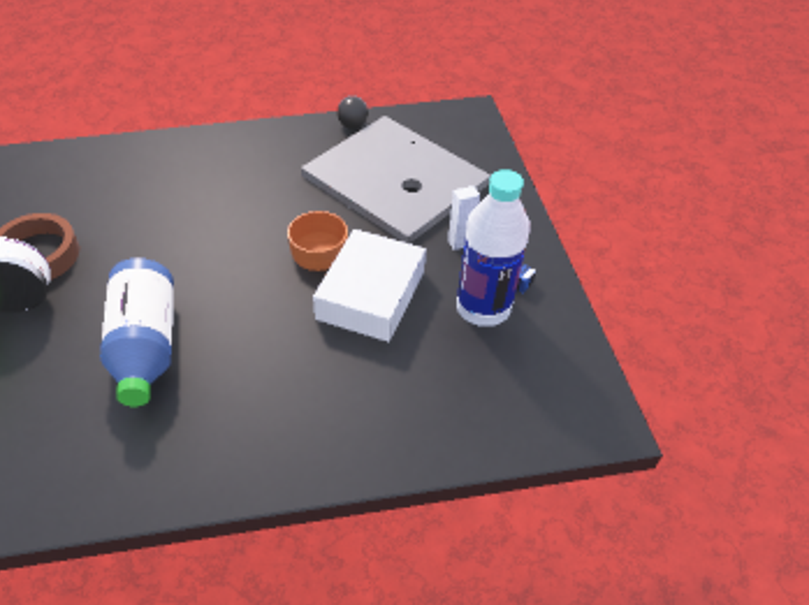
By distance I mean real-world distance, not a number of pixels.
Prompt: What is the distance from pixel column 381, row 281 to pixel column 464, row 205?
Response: ~13 cm

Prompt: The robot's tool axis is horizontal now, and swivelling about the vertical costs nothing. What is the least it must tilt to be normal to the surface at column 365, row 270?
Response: ~90°

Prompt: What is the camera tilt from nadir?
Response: ~42°

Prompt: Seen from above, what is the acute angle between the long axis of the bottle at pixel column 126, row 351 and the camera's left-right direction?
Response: ~80°

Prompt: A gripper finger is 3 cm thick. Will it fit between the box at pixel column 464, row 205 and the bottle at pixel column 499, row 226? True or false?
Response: true

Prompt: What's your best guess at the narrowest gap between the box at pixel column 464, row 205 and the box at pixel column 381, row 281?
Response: ~5 cm

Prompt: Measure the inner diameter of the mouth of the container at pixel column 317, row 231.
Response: ~7 cm

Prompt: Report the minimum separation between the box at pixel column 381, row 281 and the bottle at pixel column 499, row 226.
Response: ~5 cm

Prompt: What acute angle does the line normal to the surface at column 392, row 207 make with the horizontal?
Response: ~89°

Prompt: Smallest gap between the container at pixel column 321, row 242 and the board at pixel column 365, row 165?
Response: ~5 cm

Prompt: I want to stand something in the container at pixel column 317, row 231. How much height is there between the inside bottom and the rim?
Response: ~3 cm

